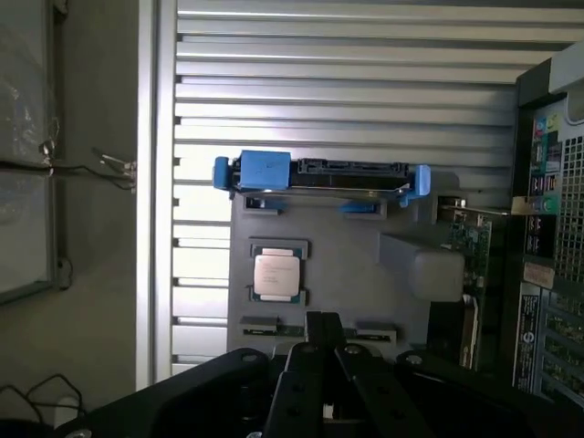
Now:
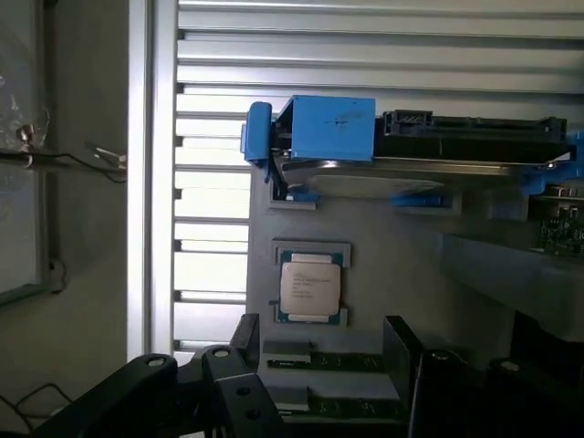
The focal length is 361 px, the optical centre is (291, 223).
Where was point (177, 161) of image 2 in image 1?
[175, 177]
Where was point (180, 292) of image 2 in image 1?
[177, 279]
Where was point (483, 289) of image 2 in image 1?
[395, 273]
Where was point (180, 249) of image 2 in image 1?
[178, 245]
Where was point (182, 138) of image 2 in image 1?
[179, 159]
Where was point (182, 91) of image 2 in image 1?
[179, 123]
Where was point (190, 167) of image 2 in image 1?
[186, 181]
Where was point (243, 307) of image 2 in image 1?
[227, 290]
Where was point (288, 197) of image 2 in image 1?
[261, 205]
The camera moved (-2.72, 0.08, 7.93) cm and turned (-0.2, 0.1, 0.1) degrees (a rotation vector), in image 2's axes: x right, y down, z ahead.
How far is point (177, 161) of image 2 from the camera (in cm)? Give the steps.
In image 1: (175, 177)
Lens distortion: small
Without the rotation = (175, 177) rotated by (0.2, -0.1, -0.1) degrees = (174, 176)
Parallax in y = 176 - 161 = 15 px
Pixels from centre = 176 - 223 = -47 px
Depth = (focal length * move down - pixels from centre * move ahead) / parallax = (361 * 0.08 - (-47) * 7.93) / 15 = (28.88 - (-372.71)) / 15 = 401.59 / 15 = 26.8 cm
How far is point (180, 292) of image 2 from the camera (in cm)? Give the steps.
In image 1: (177, 279)
Lens distortion: small
Without the rotation = (177, 279) rotated by (0.2, -0.1, -0.1) degrees = (176, 278)
Parallax in y = 278 - 292 = -14 px
Pixels from centre = 278 - 223 = 55 px
Depth = (focal length * move down - pixels from centre * move ahead) / parallax = (361 * 0.08 - 55 * 7.93) / (-14) = (28.88 - 436.15) / (-14) = -407.27 / (-14) = 29.1 cm
